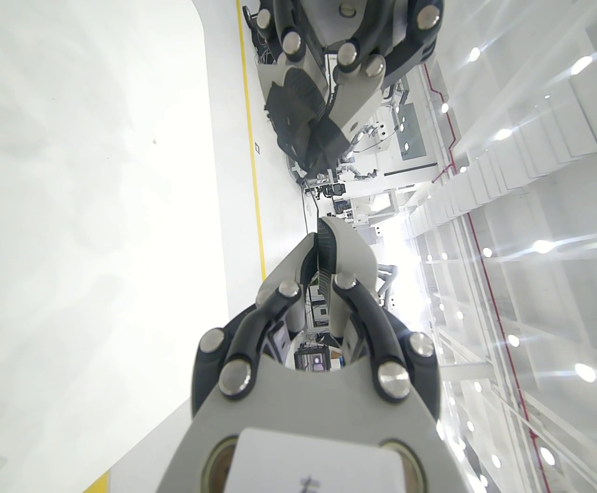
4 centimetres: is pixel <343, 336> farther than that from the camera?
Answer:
Yep
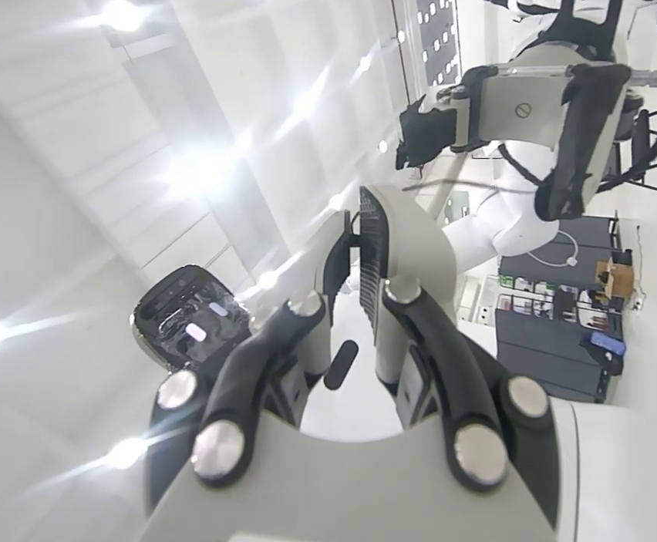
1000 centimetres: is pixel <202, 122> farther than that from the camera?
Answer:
Nope
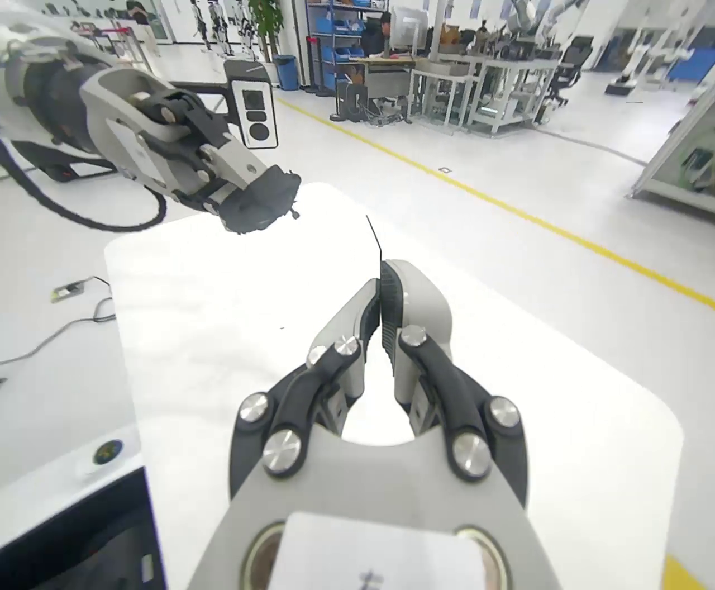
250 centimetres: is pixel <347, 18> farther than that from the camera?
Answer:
Yep
